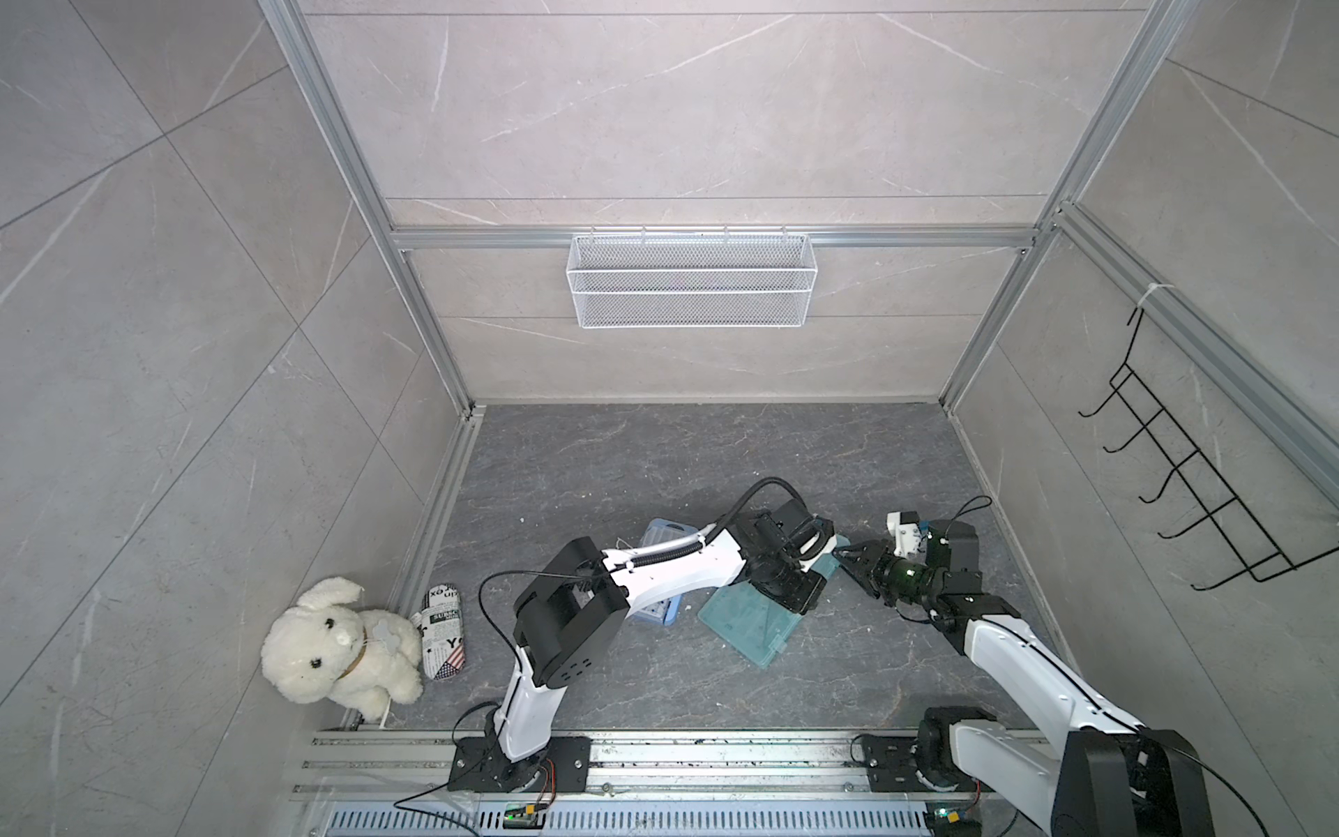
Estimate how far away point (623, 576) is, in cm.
51.2
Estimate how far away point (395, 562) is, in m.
0.993
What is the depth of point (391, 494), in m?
0.983
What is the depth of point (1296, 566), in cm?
56.0
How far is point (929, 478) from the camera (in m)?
1.091
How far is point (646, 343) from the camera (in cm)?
114.9
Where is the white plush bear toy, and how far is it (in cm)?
(323, 647), 69.2 cm
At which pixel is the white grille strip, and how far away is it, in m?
(349, 819), 0.713 m
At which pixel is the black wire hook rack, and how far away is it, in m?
(1261, 559), 0.593 m
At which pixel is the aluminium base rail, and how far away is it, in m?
(335, 762), 0.765 m
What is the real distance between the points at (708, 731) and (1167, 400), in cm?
82.6
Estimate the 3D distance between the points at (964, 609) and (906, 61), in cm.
77.2
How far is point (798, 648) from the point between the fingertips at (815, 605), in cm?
9.6
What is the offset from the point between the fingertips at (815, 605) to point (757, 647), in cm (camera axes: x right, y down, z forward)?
-9.7, 5.9, -2.2
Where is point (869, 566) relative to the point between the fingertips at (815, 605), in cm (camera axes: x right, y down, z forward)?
6.0, -8.2, -7.2
